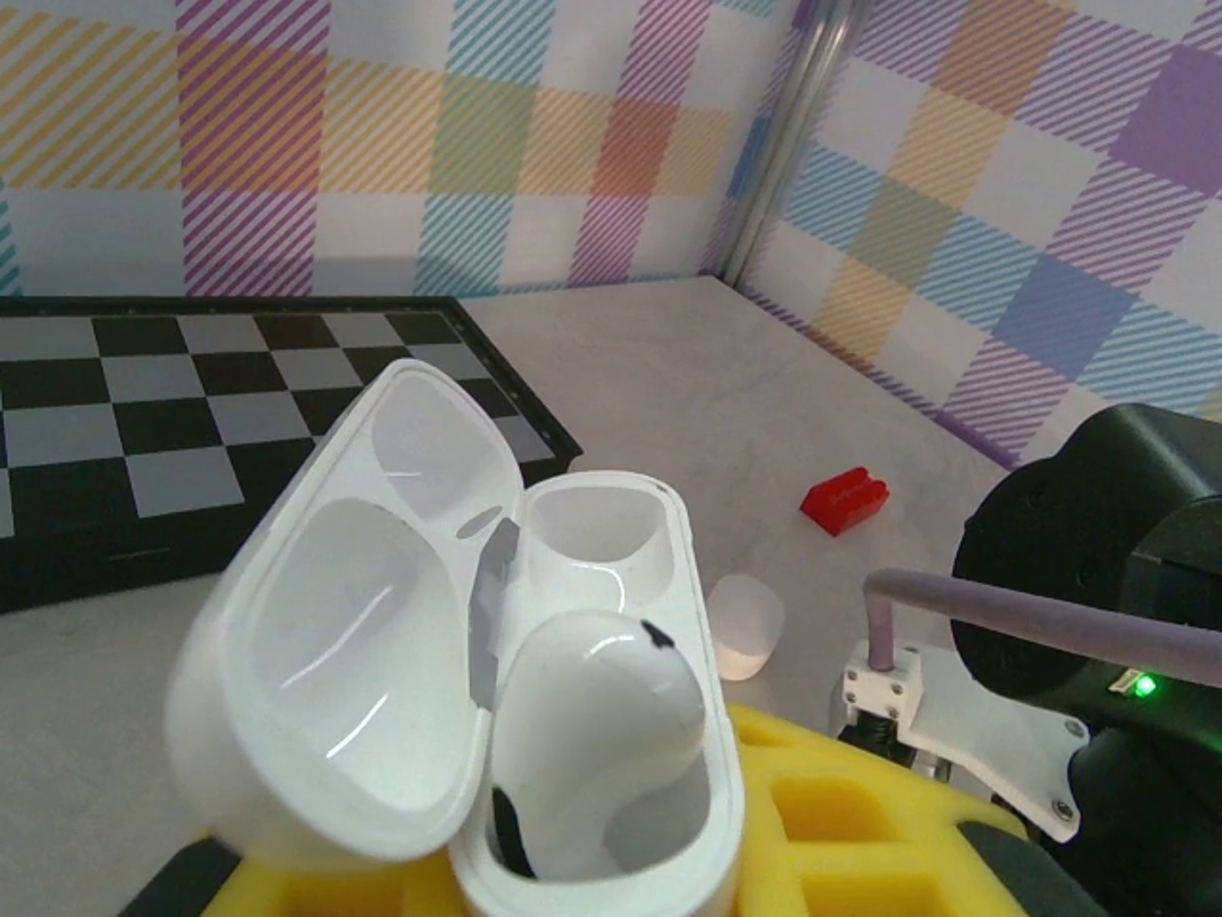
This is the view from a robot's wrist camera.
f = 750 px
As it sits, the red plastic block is 2 cm tall.
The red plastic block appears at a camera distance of 50 cm.
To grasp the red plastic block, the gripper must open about 4 cm.
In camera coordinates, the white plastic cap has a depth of 37 cm.
